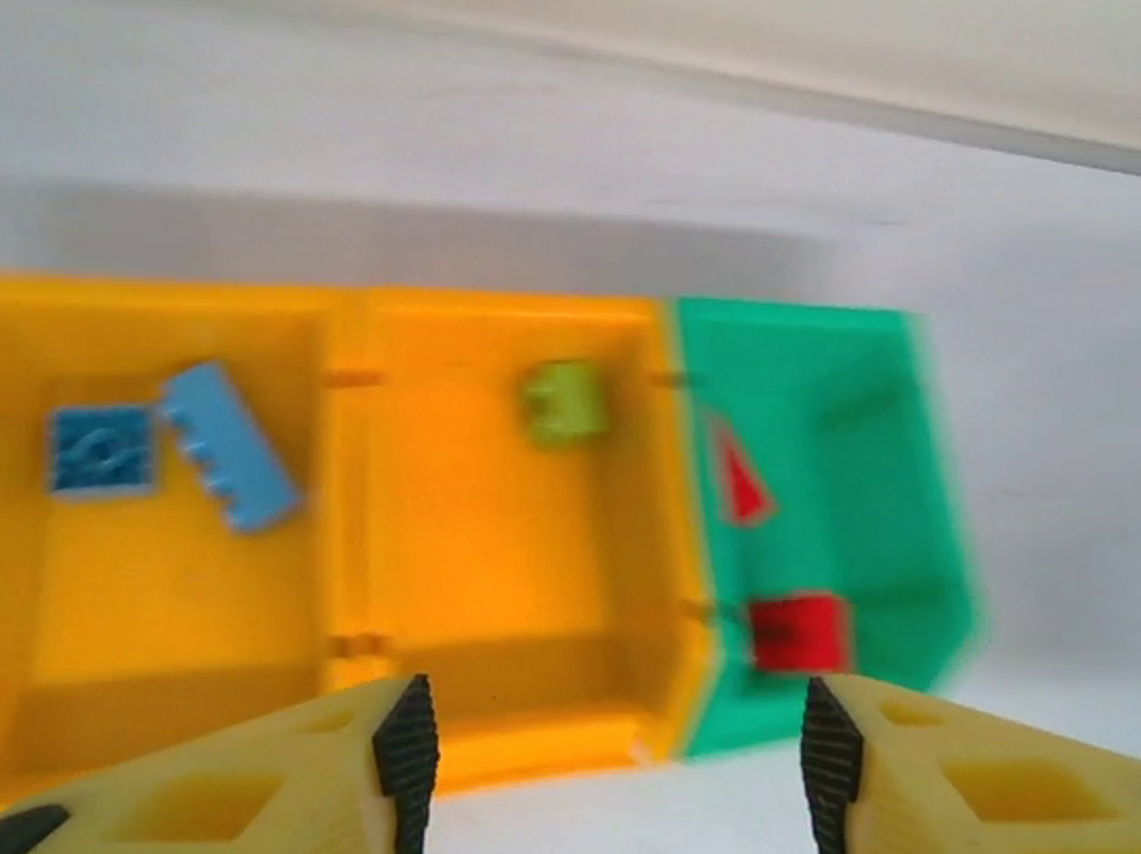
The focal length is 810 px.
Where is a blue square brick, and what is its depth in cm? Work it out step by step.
Location: (101, 449)
Edges: (102, 406), (102, 492)
Size in the image = 492 - 406 = 86 px
Actual size ≈ 3.1 cm
Depth = focal length · actual size / size in the image = 810 · 3.1 / 86 = 29.2 cm
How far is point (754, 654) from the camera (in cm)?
33.5
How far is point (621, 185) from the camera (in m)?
0.428
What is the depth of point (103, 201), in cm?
33.9
